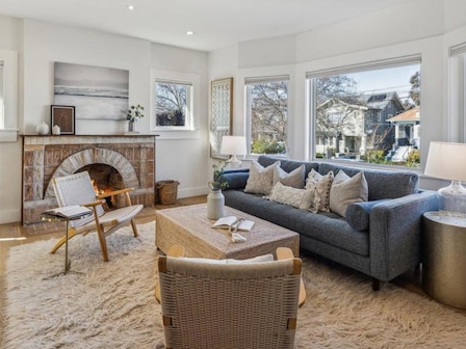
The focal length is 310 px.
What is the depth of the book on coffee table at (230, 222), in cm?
271.9
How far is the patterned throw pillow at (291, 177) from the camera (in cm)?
367.8
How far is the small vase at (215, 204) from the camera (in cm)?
293.8
